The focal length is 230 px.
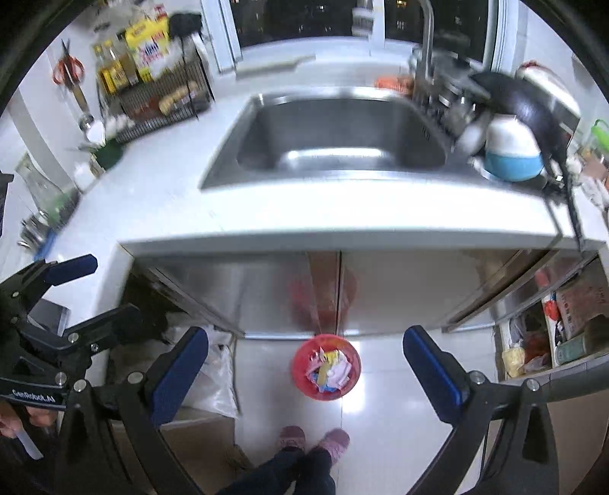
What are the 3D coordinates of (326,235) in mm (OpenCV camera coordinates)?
(23, -27, 271)

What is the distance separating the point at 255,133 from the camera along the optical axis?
473 mm

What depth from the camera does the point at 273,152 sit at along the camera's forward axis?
0.60 meters

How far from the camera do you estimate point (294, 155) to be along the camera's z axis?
2.097 ft

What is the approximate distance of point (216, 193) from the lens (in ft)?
1.04

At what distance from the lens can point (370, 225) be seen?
10.18 inches

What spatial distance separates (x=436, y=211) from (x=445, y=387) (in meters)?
0.25

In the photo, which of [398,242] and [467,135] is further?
[467,135]

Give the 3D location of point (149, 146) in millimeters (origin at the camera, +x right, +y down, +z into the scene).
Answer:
(-433, -309, 477)

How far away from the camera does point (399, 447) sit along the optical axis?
649 millimetres

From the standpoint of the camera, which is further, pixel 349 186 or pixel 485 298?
pixel 485 298

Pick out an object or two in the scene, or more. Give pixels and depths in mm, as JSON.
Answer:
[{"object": "red bin", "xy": [301, 375], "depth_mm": 723}, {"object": "worktop", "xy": [171, 198], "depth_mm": 330}]

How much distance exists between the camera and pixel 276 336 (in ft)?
2.94

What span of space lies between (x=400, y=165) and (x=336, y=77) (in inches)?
12.76

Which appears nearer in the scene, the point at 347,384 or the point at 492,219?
the point at 492,219

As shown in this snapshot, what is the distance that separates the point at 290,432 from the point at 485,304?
2.749 feet

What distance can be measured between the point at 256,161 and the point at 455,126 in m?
0.46

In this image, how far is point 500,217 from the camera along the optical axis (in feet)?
0.81
